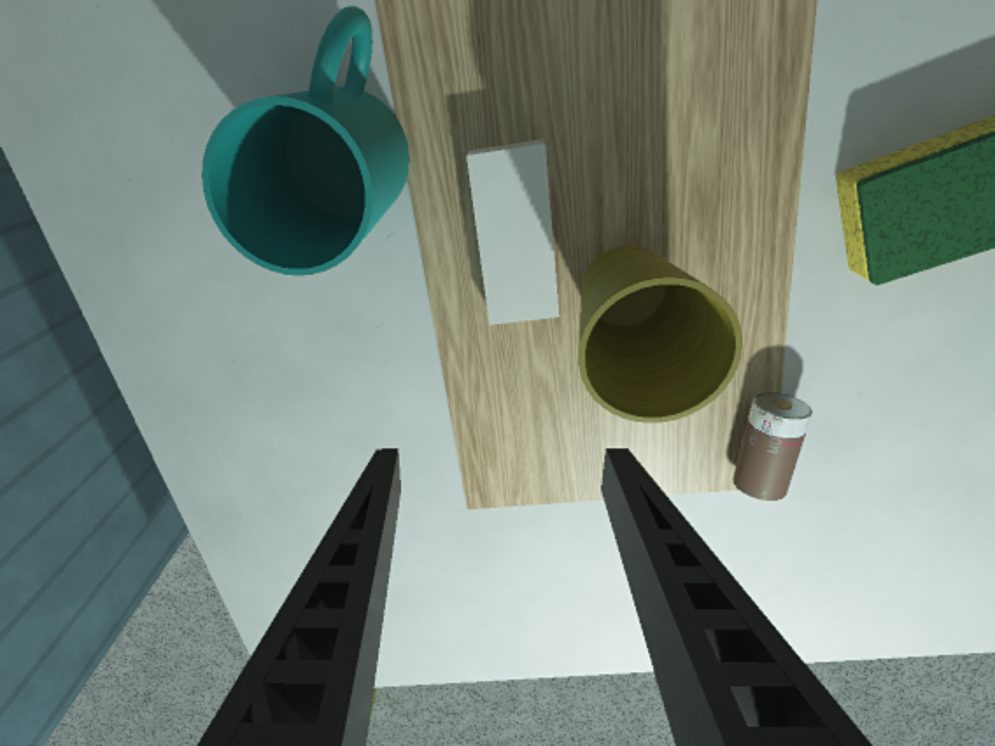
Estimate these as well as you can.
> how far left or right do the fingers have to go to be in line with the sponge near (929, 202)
About 225 mm to the right, I think.
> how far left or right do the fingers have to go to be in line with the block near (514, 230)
About 21 mm to the right, I think.
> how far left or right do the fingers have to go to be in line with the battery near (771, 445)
About 182 mm to the right, I think.
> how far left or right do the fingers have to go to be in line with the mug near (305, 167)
About 96 mm to the left, I think.
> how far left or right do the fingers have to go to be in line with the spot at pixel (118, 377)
About 246 mm to the left, I think.
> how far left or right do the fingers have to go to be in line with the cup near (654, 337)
About 104 mm to the right, I think.
